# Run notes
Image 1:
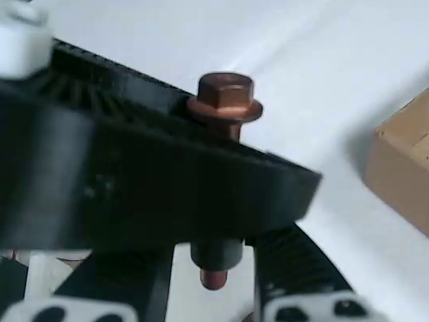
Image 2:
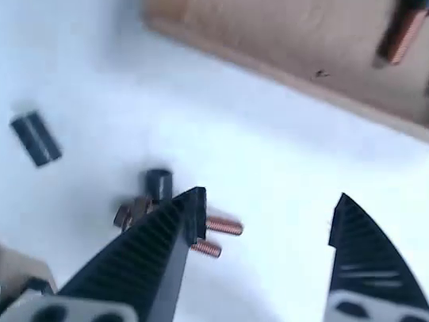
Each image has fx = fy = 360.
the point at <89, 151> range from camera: 9.1 inches
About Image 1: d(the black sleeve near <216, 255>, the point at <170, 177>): 2.4 inches
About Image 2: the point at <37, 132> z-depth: 8.9 inches
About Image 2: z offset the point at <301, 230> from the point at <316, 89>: 3.6 inches
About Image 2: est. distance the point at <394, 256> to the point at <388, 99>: 5.3 inches
